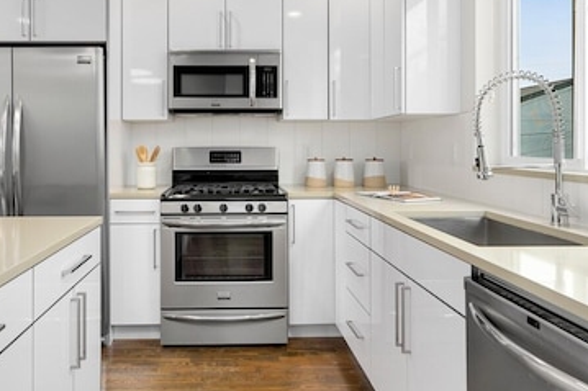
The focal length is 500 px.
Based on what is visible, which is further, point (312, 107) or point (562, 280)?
point (312, 107)

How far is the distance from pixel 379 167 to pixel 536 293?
2538mm

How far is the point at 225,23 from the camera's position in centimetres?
319

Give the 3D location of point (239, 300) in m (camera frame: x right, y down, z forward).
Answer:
(-0.34, 0.62, 3.10)

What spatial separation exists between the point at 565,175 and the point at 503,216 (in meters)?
0.29

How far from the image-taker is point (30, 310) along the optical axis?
4.26ft

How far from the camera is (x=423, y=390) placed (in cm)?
179

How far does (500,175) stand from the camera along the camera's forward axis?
2.41m

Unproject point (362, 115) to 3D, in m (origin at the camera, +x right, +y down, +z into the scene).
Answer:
(0.45, -0.55, 3.39)

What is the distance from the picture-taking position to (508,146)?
8.45ft

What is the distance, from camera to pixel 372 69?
128 inches

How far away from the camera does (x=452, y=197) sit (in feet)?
9.61

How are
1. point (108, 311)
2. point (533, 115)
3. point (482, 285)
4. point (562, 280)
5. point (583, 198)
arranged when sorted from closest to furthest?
1. point (562, 280)
2. point (482, 285)
3. point (583, 198)
4. point (533, 115)
5. point (108, 311)

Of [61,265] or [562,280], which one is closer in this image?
[562,280]

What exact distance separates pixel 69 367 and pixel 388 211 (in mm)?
1388

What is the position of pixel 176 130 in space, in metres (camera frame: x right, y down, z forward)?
(-0.87, -0.48, 3.57)

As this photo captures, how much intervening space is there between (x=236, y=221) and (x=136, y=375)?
0.99m

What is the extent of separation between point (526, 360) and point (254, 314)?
2.14m

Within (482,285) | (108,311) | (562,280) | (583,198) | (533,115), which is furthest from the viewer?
(108,311)

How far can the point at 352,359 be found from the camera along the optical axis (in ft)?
9.88

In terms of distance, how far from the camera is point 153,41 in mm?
3148

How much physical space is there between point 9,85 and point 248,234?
1.70 m
